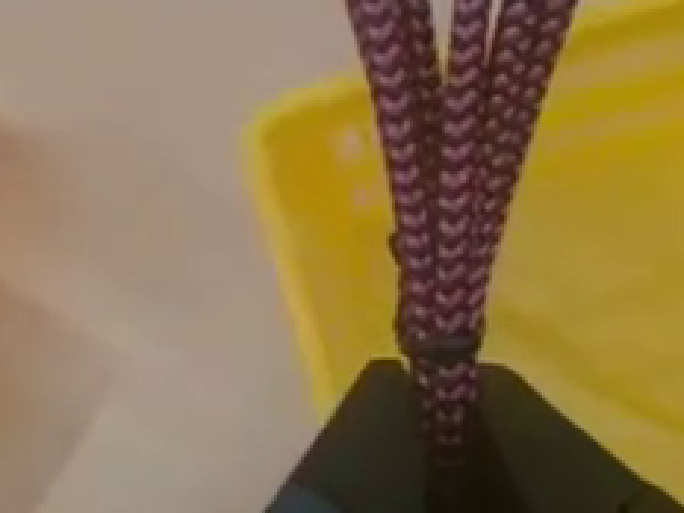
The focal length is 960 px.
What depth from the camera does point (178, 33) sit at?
0.838 ft

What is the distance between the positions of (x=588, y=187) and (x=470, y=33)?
0.147 m

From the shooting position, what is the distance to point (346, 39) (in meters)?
0.252

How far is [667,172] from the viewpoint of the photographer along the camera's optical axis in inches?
9.12

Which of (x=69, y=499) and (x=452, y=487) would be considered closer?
(x=452, y=487)

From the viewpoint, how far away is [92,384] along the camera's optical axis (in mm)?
230

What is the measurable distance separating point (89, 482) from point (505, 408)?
156 mm

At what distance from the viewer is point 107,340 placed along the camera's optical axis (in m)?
0.233

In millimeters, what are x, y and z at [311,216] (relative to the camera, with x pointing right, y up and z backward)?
(-6, 8, -189)

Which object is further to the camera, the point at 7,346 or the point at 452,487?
the point at 7,346

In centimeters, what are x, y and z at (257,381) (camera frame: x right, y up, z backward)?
(-2.0, -3.0, -22.7)

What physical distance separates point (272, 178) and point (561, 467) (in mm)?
112

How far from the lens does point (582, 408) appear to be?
0.219 meters

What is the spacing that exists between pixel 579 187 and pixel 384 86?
14.9 cm

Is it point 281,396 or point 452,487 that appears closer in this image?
point 452,487

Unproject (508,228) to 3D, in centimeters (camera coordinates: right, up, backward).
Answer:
(4.0, 0.7, -23.1)

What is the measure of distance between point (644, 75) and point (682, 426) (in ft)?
0.263

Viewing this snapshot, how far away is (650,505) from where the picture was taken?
0.071m

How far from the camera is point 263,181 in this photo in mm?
180

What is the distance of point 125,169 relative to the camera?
246 mm

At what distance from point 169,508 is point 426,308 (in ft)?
0.468
